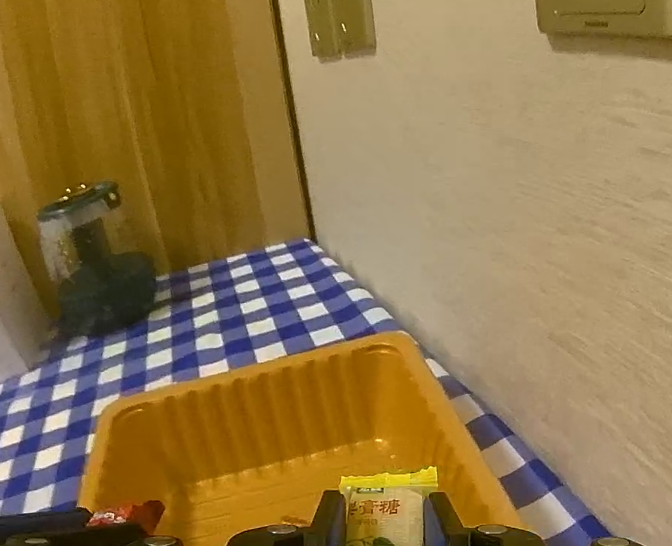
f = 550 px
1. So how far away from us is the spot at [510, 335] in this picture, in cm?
Roughly 33.2cm
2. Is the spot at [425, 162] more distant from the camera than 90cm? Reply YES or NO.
NO
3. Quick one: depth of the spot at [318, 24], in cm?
Roughly 52.9cm
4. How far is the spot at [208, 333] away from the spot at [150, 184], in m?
Roughly 0.249m
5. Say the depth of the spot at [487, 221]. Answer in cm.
Roughly 33.0cm
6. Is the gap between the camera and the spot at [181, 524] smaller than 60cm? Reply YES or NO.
YES
